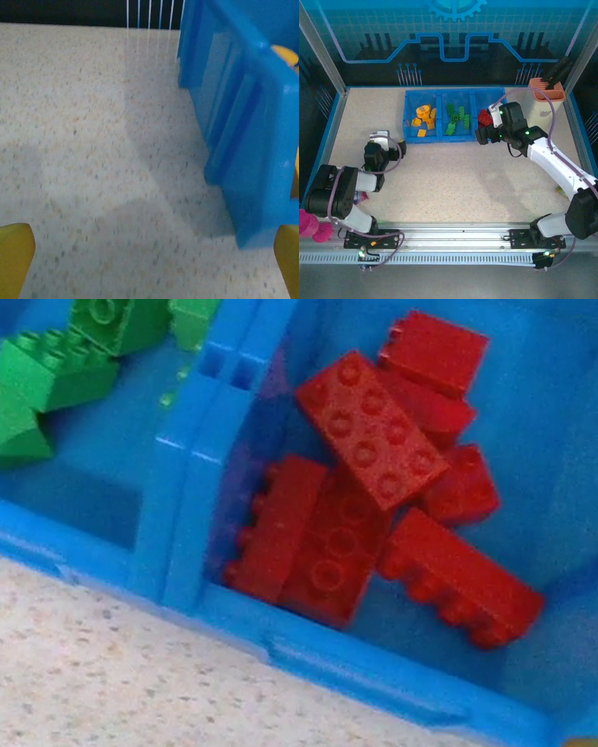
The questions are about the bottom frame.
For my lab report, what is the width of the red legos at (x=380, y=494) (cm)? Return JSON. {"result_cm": 3.5}
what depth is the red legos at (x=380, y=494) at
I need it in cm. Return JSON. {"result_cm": 25.7}
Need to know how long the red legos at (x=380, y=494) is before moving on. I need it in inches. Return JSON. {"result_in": 2.5}
